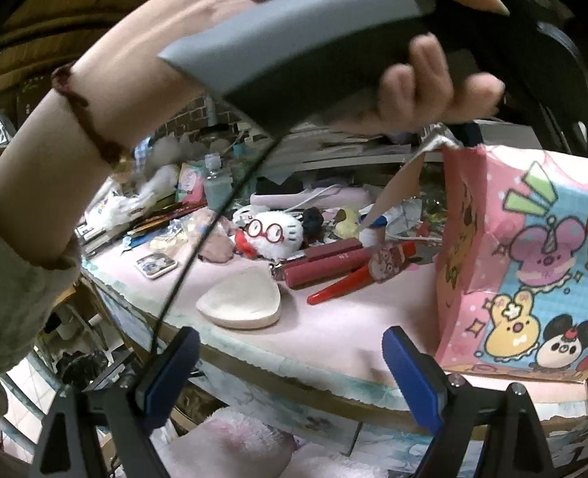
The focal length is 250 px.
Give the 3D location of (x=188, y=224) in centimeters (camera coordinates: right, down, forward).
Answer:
(-15.3, -2.3, 33.8)

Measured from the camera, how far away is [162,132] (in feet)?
3.36

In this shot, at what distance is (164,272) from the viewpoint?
10.36 inches

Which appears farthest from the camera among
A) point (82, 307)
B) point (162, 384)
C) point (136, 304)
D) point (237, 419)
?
point (82, 307)

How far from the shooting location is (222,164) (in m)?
0.42

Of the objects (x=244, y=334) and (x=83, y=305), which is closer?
(x=244, y=334)

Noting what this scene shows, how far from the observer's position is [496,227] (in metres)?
0.07

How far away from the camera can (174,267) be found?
27.7 cm

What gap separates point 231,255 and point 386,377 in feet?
0.68

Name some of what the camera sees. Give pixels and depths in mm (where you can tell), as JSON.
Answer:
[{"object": "pink table", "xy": [333, 330], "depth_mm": 170}, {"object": "paper bag", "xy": [536, 269]}]

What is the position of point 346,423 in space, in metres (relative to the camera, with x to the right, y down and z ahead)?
(0.042, 0.143, 0.153)

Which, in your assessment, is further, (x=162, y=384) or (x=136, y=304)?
(x=136, y=304)

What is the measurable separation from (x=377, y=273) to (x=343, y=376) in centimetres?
10.3

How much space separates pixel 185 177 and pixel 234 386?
16.22 inches

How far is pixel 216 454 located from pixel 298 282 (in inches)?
10.06

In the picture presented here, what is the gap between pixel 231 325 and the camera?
172 mm

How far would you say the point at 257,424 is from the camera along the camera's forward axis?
0.27 meters

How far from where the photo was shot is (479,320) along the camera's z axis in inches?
3.74
